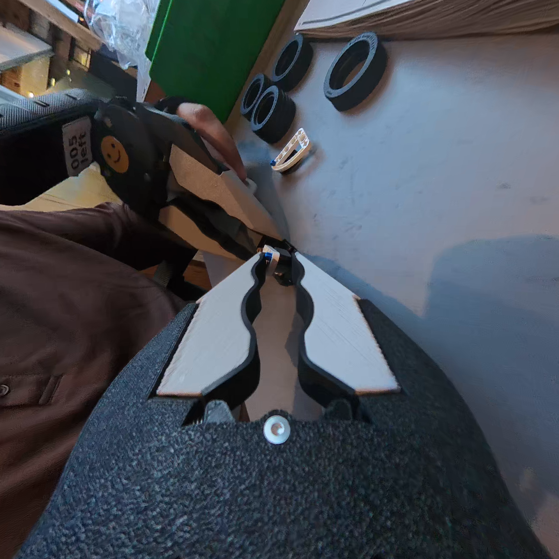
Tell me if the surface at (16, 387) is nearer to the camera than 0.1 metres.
no

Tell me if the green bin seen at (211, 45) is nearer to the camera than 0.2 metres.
no

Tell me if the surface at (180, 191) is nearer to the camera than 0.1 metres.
no

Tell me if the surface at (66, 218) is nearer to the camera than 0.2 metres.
no

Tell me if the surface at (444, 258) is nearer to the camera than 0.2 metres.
yes

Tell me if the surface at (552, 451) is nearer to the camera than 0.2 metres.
yes

